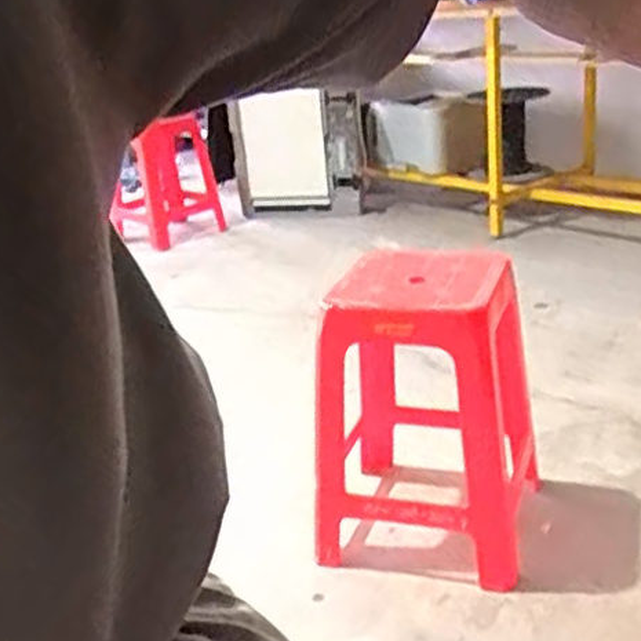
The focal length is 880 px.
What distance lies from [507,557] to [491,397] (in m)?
0.272

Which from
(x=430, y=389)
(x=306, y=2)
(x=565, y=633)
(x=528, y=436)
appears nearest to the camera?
(x=306, y=2)

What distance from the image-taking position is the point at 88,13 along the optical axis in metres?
0.236

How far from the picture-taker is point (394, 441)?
69.09 inches

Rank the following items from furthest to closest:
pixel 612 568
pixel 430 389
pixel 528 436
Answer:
pixel 430 389, pixel 528 436, pixel 612 568

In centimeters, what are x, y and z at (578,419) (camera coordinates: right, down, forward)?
(55.1, 21.2, 188.0)

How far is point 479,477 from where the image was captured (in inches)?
53.00

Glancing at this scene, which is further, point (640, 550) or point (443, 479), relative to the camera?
point (443, 479)

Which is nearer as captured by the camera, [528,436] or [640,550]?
[640,550]

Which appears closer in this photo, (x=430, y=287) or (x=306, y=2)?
(x=306, y=2)

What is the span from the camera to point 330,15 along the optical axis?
0.893ft

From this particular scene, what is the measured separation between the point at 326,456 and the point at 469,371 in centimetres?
27.5

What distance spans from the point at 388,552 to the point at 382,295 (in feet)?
1.432

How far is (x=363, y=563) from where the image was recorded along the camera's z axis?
4.817 ft

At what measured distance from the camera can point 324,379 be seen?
1353mm

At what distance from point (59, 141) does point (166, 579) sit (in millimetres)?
152

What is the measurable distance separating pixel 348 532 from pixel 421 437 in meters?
0.311

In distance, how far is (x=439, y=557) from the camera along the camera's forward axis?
4.684 ft

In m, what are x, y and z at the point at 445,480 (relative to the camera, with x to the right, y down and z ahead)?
(0.242, 0.309, 1.694)

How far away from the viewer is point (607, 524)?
1.511 m

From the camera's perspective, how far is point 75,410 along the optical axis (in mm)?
238

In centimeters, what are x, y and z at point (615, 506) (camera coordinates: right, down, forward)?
(52.1, 32.9, 155.2)
